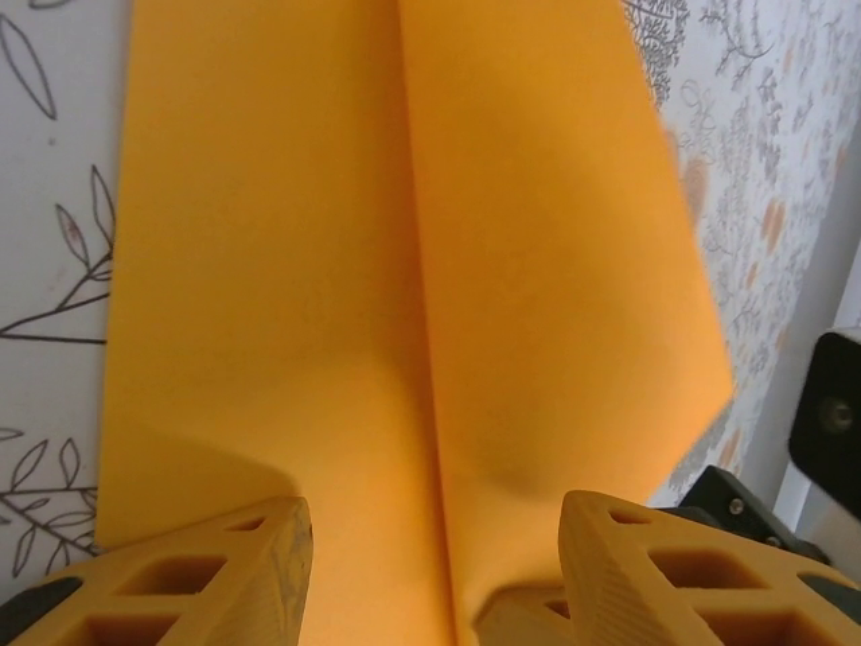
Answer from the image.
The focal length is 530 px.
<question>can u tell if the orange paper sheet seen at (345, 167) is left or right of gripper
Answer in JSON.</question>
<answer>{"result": "left"}</answer>
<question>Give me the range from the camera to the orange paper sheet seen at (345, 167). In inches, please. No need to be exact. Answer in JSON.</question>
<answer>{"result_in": 3}</answer>
